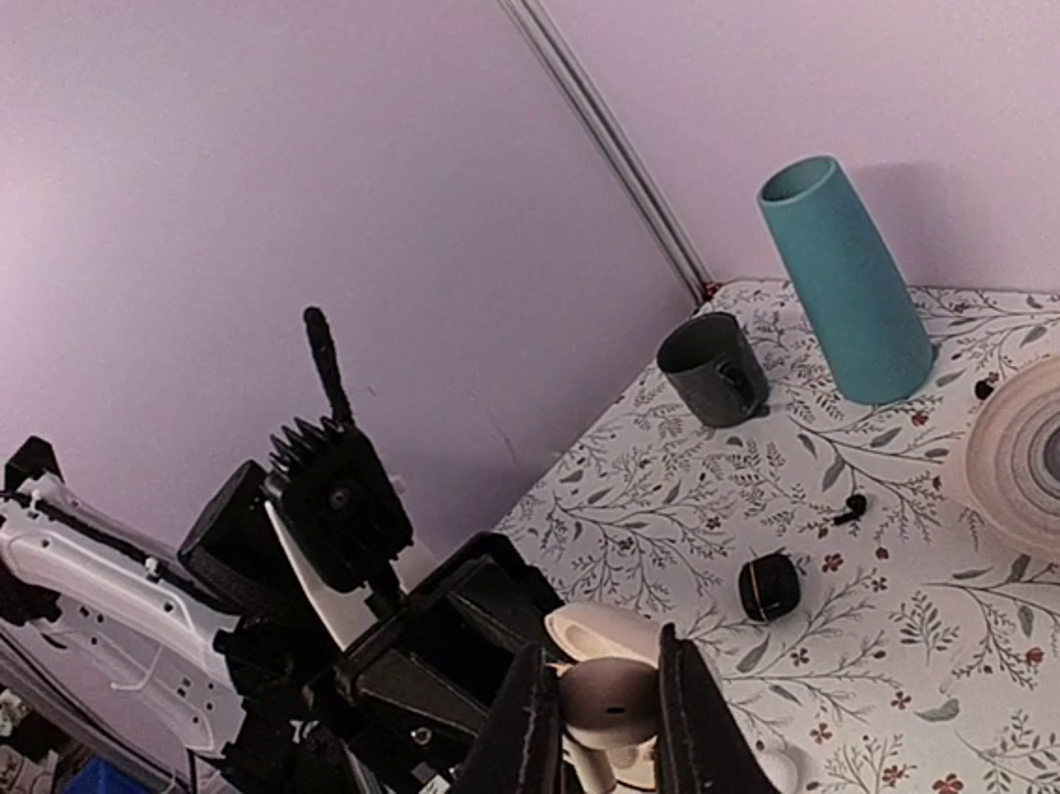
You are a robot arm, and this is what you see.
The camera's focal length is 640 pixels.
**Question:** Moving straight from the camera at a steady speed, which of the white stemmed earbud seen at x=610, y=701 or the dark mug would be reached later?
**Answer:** The dark mug.

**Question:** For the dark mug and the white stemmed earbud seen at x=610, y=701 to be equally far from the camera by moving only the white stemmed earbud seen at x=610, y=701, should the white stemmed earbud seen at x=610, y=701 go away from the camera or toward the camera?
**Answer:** Away from the camera.

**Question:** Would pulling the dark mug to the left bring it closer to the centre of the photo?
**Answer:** Yes.

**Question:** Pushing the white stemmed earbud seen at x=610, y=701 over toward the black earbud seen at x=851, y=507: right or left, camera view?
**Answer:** Right.

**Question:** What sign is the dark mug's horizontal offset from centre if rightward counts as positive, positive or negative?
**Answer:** Positive.

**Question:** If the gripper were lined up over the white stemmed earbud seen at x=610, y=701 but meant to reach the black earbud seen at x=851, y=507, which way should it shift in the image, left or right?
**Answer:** Right.

